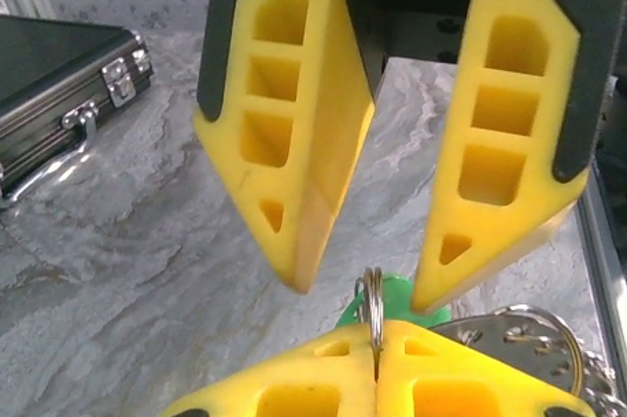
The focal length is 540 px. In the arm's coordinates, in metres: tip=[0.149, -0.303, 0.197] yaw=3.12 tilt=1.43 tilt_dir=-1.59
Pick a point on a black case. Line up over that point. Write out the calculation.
Black case: at (15, 88)
Where the gripper would land: below the picture
Gap right in the picture ≈ -0.289 m
Gap up in the picture ≈ 0.322 m
Picture right, in the arm's axes = (cos(yaw), sin(yaw)) = (cos(3.12), sin(3.12)) = (-1.000, 0.022)
Picture up, in the arm's axes = (-sin(yaw), cos(yaw)) = (-0.022, -1.000)
Move = gap right × picture right + gap up × picture up = -0.289 × (-1.000, 0.022) + 0.322 × (-0.022, -1.000) = (0.282, -0.328) m
Goal = tip + move = (0.149, -0.303) + (0.282, -0.328) = (0.431, -0.631) m
Distance to move = √(0.282² + (-0.328)²) = 0.433 m
Lined up before moving (within 0.02 m)? 0.433 ≥ 0.02, so no
